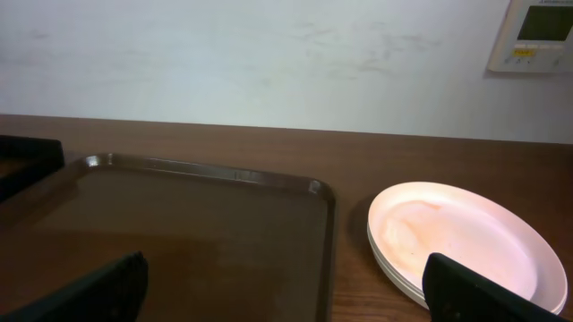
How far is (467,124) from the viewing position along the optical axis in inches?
23.55

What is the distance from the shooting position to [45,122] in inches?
24.76

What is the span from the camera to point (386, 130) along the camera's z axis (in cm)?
61.9

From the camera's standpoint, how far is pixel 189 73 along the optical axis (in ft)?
1.943

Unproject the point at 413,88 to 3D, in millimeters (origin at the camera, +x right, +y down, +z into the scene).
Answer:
(256, -140, 573)

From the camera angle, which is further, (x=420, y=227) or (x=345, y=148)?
(x=345, y=148)

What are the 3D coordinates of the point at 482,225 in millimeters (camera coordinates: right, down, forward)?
(240, 80, 349)

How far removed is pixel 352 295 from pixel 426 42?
47.1 centimetres

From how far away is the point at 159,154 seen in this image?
1.689ft

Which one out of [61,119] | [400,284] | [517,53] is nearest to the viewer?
[400,284]

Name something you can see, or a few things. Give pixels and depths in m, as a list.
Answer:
- thermostat panel (540, 33): 0.499 m

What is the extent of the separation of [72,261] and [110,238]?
0.135 ft

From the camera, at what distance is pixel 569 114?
57.1 centimetres

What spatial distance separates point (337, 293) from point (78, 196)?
14.40 inches

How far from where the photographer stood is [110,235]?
1.103 ft

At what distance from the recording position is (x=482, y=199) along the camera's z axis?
1.189 ft

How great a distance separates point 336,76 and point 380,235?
35.3cm

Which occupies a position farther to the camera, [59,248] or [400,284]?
[59,248]
